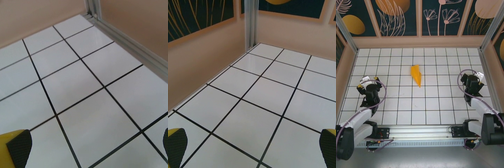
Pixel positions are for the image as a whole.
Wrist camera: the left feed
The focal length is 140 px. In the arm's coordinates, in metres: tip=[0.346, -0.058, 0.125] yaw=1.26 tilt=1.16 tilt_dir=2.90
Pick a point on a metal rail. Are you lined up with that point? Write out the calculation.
Metal rail: at (147, 58)
Going straight down, the gripper lands at: (112, 166)
Error right in the image: about 0.092 m
Error up in the image: about 0.194 m
Image right, in the arm's axes = (cos(yaw), sin(yaw)) = (cos(1.26), sin(1.26)) = (0.306, 0.952)
Image up, in the arm's axes = (-sin(yaw), cos(yaw)) = (-0.952, 0.306)
Move = error right * image right + error up * image up = 0.092 * (0.306, 0.952) + 0.194 * (-0.952, 0.306) = (-0.157, 0.147) m
Target = tip + move = (0.346, -0.058) + (-0.157, 0.147) = (0.189, 0.089) m
Distance to move = sqrt((-0.157)^2 + 0.147^2) = 0.215 m
Lined up (within 0.02 m)? 0.215 >= 0.02, so no
